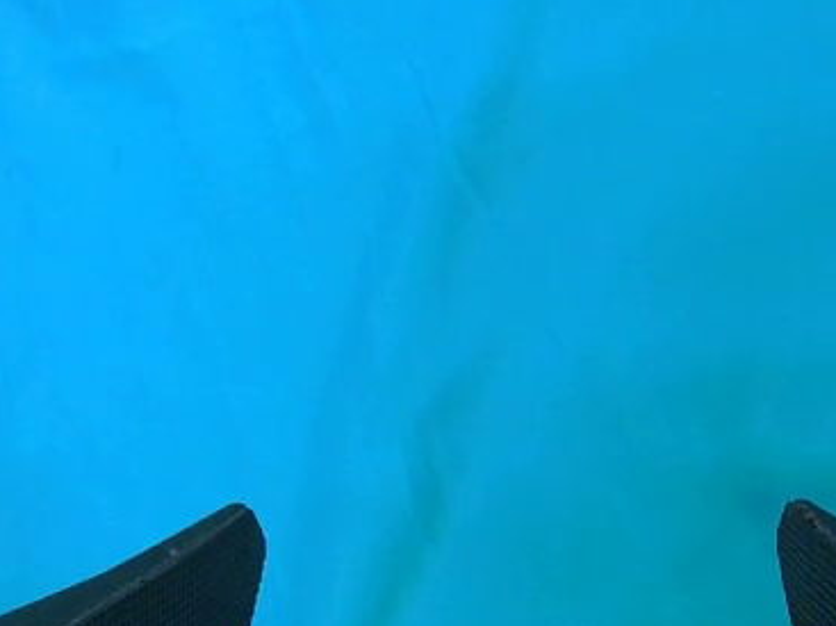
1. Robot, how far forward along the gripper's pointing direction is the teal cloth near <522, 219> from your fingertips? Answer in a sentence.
Only counting the approach direction, the teal cloth near <522, 219> is forward of the fingertip plane by 5.6 in.
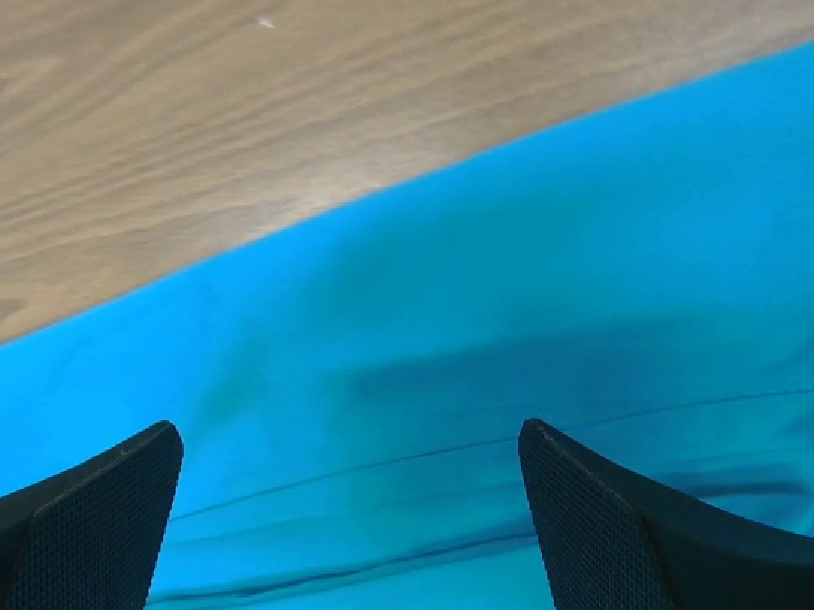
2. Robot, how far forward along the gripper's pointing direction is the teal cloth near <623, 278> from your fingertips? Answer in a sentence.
Only counting the approach direction, the teal cloth near <623, 278> is forward of the fingertip plane by 1.4 in.
